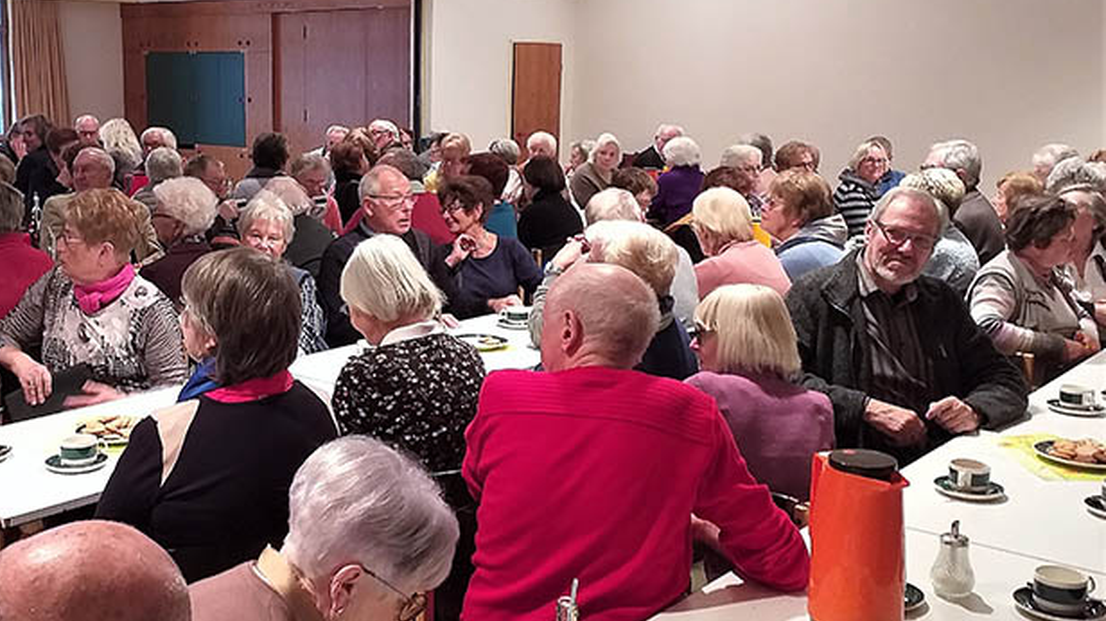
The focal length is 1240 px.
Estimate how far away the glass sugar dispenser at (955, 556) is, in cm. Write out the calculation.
Opposite edges: (952, 521), (965, 599)
Actual size ~ 15.5 cm
Apparent size = sqrt((965 - 952)**2 + (599 - 521)**2) = 79 px
Distance = focal length * actual size / apparent size = 1240 * 15.5 / 79 = 243.3 cm
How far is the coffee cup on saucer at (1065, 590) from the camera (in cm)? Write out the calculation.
Opposite edges: (1029, 586), (1093, 586)
Actual size ~ 12.2 cm
Apparent size = 1093 - 1029 = 64 px
Distance = focal length * actual size / apparent size = 1240 * 12.2 / 64 = 236.4 cm
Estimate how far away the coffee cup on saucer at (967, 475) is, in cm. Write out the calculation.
Opposite edges: (948, 474), (991, 474)
Actual size ~ 10.4 cm
Apparent size = 991 - 948 = 43 px
Distance = focal length * actual size / apparent size = 1240 * 10.4 / 43 = 299.9 cm
